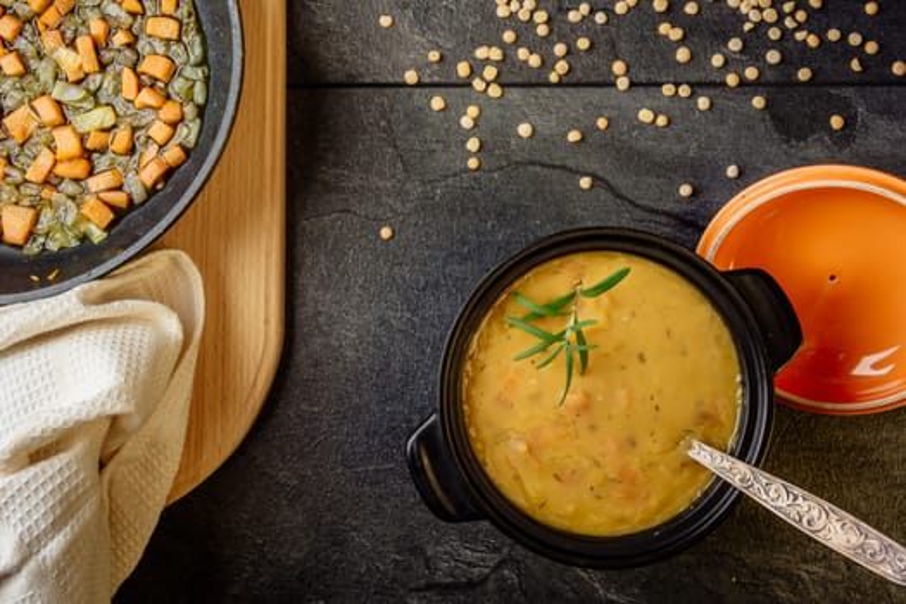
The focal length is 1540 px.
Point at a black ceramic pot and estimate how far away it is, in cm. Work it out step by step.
Position in the image: (758, 366)
Edges: (427, 501), (789, 304)
Span in the image = √((789 - 427)² + (501 - 304)²) = 412 px
Real span ≈ 16.2 cm
Distance from the camera = focal length × real span / span in the image = 1540 × 16.2 / 412 = 60.6 cm
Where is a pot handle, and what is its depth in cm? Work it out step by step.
Position in the image: (439, 473)
Edges: (418, 427), (459, 522)
Span in the image = √((459 - 418)² + (522 - 427)²) = 103 px
Real span ≈ 4.2 cm
Distance from the camera = focal length × real span / span in the image = 1540 × 4.2 / 103 = 62.8 cm
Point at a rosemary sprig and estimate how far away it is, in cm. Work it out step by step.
Position in the image: (566, 335)
Edges: (535, 368), (622, 268)
Span in the image = √((622 - 535)² + (368 - 268)²) = 133 px
Real span ≈ 5.1 cm
Distance from the camera = focal length × real span / span in the image = 1540 × 5.1 / 133 = 59.1 cm
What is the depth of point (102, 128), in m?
0.681
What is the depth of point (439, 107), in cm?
70.3
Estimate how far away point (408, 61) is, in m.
0.706
